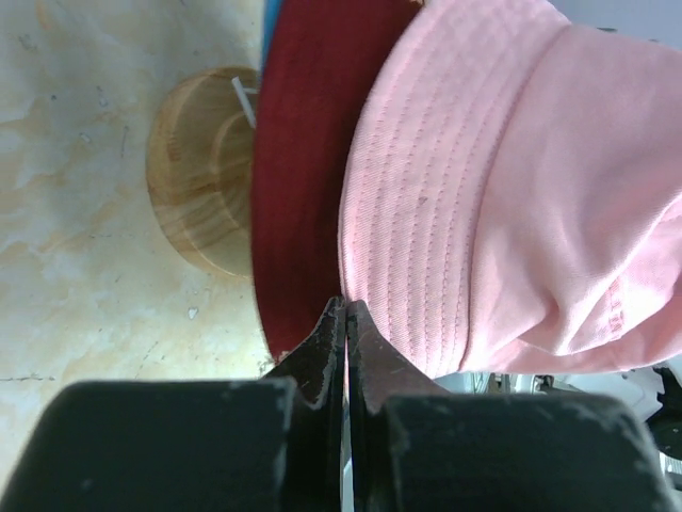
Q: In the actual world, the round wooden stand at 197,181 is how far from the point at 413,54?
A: 0.168 meters
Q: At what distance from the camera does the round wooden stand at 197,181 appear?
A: 0.261 meters
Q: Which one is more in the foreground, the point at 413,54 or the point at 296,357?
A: The point at 296,357
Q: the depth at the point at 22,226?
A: 0.200 meters
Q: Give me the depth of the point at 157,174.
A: 0.249 meters
